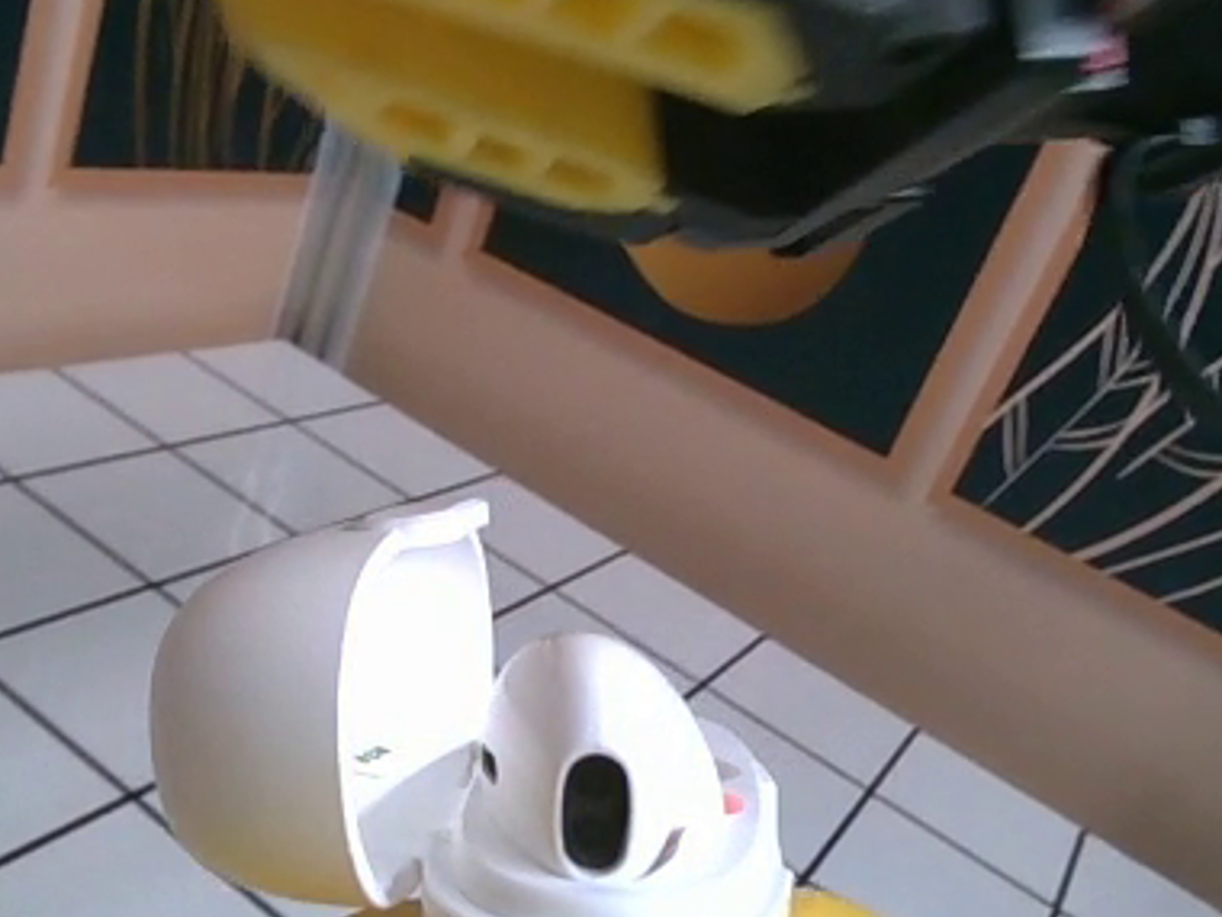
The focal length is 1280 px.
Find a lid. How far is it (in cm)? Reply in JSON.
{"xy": [323, 674], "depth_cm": 6.6}
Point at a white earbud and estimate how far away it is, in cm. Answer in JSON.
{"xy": [596, 764], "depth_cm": 6.7}
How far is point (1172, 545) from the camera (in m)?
0.69
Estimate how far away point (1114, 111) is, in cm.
16.8
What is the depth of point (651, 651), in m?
0.68
